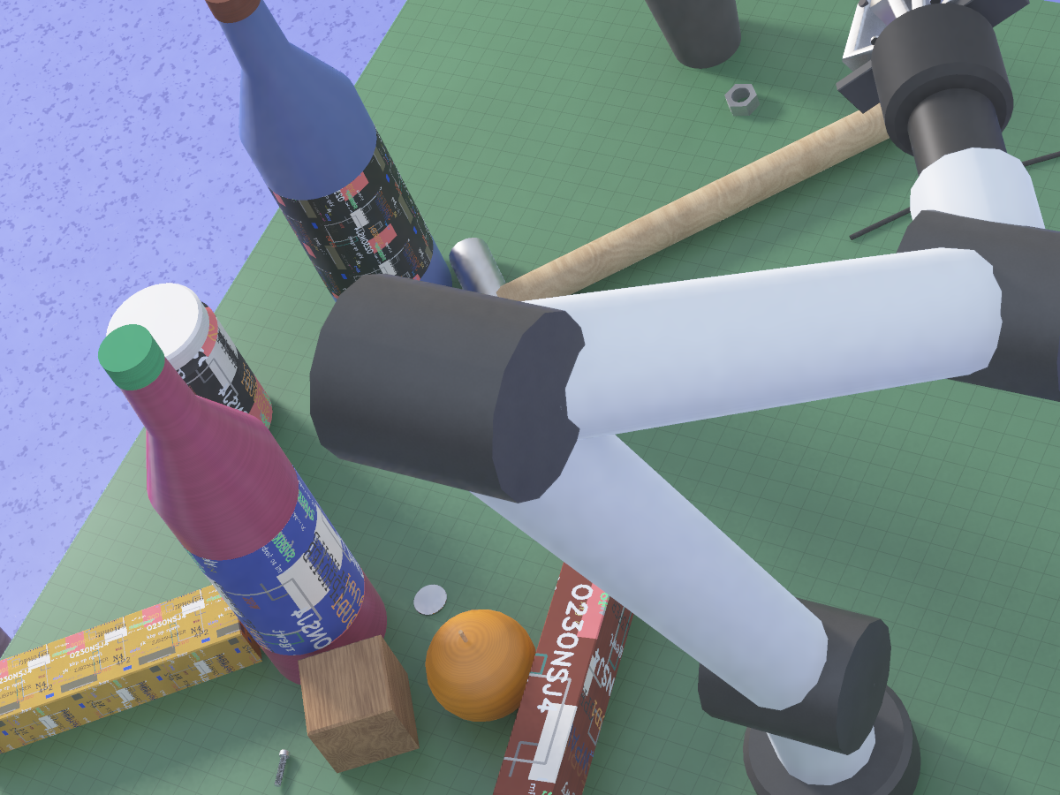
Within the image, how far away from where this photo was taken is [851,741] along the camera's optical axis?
1.273m

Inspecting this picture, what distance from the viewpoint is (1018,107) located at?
1.607 m

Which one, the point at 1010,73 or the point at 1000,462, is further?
the point at 1010,73

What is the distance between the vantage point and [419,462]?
89.7 centimetres

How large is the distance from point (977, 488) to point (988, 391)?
0.222ft

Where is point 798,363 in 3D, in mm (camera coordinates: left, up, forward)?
(-104, 13, 978)

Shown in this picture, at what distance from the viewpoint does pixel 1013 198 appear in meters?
1.081

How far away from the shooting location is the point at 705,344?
95.0cm

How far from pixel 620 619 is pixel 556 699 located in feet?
0.239

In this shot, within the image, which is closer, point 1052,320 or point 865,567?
point 1052,320

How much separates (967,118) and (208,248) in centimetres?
196.4

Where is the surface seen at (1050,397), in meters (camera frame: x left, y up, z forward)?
(-0.218, 0.000, 1.054)

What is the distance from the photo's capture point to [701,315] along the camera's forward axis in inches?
37.55

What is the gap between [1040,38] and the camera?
163.4 centimetres

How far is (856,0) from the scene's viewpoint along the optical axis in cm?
169.9

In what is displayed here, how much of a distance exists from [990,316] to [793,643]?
9.35 inches

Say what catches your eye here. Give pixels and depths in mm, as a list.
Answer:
- hammer (672, 215): 1606 mm
- bolt (281, 767): 1481 mm

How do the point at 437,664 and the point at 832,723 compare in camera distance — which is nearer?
the point at 832,723
